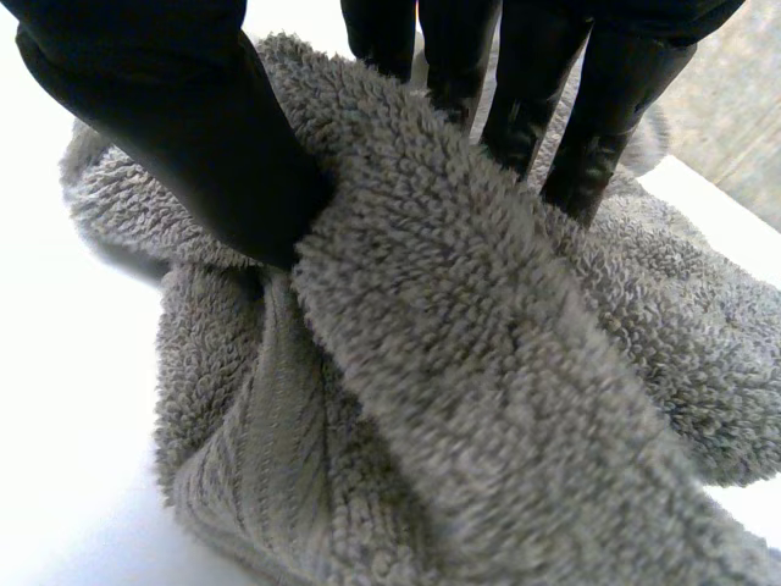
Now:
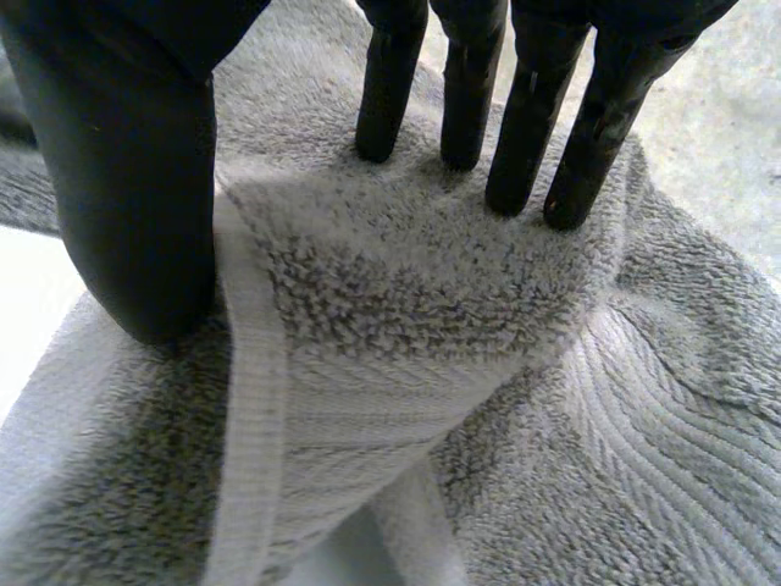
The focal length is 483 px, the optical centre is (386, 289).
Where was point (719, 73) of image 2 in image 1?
out of view
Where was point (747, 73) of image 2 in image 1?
out of view
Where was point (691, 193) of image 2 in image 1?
out of view
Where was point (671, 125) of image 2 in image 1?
out of view
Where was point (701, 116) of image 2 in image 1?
out of view
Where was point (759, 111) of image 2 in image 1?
out of view
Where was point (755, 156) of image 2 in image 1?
out of view
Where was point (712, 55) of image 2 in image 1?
out of view
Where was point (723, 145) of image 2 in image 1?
out of view
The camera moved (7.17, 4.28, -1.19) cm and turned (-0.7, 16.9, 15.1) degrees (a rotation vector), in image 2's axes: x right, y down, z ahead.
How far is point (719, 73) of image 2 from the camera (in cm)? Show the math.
In image 1: out of view, so can't triangulate
Estimated depth ≈ 58.7 cm
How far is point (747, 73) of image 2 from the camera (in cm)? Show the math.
In image 1: out of view, so can't triangulate
Estimated depth ≈ 57.5 cm
